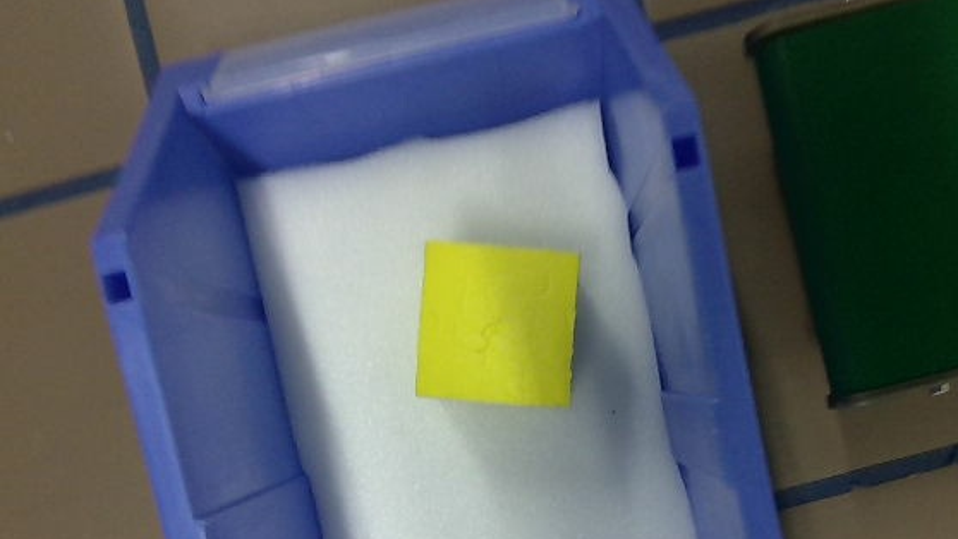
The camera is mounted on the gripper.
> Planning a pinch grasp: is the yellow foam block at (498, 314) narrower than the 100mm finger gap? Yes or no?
Yes.
